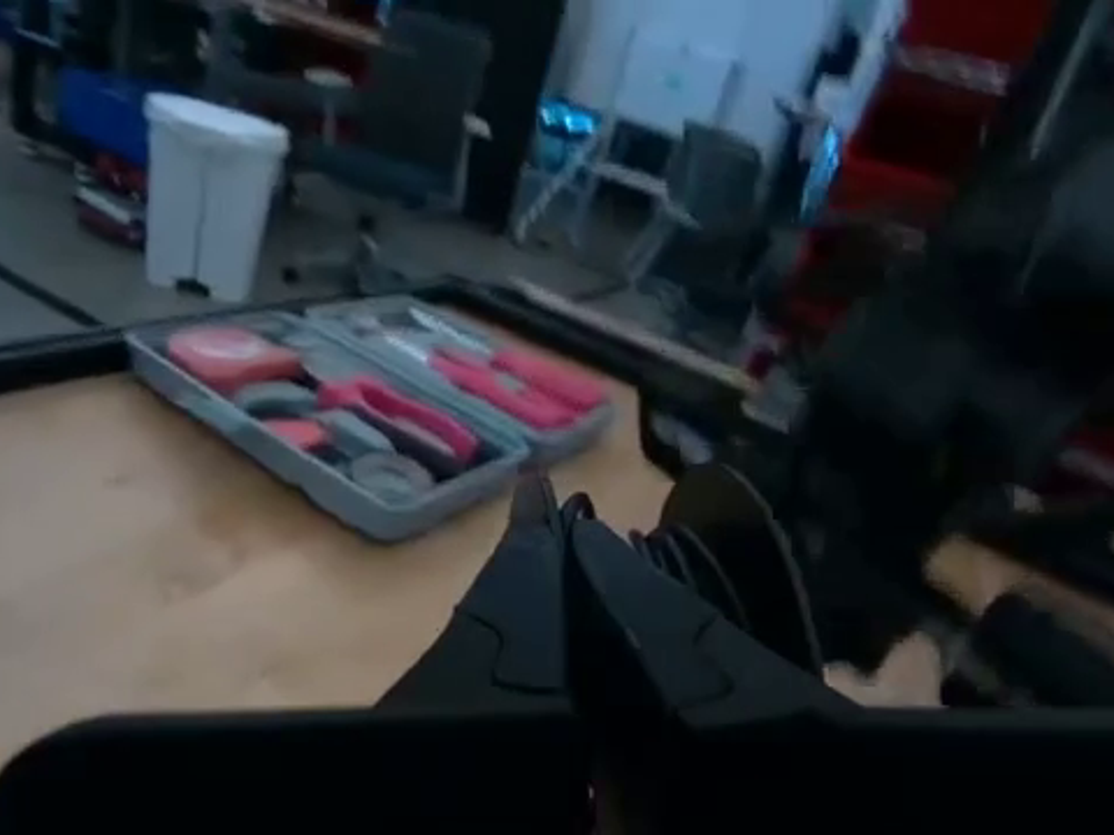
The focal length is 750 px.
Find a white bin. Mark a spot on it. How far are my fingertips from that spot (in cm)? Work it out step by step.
Where the fingertips would meet: pixel (568, 555), depth: about 11.0 cm
White bin: pixel (219, 149), depth: about 238.9 cm
Forward = object depth - fingertip depth = 238.9 - 11.0 = 227.9 cm
Right of the fingertips: about -90.4 cm
Down from the fingertips: about -89.5 cm
Straight-line distance = sqrt(forward^2 + right^2 + down^2) = sqrt(227.9^2 + (-90.4)^2 + (-89.5)^2) = 261.0 cm
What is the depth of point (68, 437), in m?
0.344
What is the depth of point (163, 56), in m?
3.306
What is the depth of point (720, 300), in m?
2.909
